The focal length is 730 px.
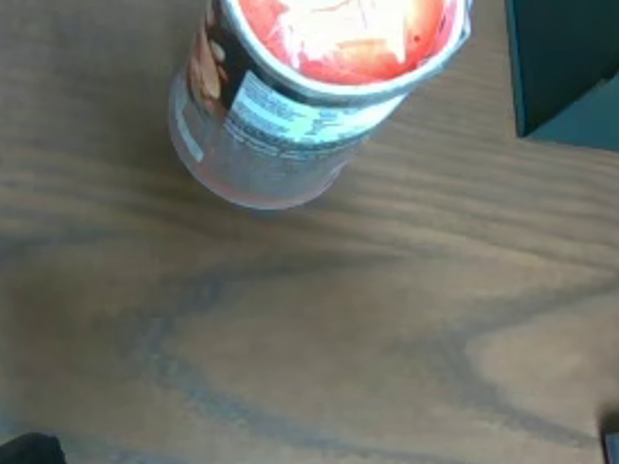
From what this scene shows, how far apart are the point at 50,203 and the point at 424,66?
135 millimetres

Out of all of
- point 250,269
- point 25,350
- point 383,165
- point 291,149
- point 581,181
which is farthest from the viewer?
point 581,181

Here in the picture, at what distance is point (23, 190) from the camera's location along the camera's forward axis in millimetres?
250

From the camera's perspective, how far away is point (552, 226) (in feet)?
1.004

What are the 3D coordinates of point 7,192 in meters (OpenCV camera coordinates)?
(-0.096, -0.013, 0.249)

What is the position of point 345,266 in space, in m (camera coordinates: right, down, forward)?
(0.014, 0.013, 0.274)

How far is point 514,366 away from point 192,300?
127 mm

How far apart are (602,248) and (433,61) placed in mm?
164

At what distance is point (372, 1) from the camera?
7.94 inches

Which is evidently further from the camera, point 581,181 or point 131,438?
point 581,181

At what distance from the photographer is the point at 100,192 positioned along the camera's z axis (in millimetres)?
257

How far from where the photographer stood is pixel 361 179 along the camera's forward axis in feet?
0.938

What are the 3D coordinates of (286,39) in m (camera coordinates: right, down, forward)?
(-0.005, -0.048, 0.184)

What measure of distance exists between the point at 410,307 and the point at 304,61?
0.410 feet

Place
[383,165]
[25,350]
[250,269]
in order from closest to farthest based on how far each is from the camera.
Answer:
[25,350] → [250,269] → [383,165]

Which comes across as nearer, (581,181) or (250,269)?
(250,269)

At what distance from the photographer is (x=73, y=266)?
0.248 m

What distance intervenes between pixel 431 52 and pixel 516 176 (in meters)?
0.130

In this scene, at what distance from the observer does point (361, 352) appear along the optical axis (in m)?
0.267

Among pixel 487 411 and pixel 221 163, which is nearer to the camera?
pixel 221 163

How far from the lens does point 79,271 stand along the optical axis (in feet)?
0.815

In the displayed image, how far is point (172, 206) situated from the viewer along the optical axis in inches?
10.33

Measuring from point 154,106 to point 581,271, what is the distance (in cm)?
18.6
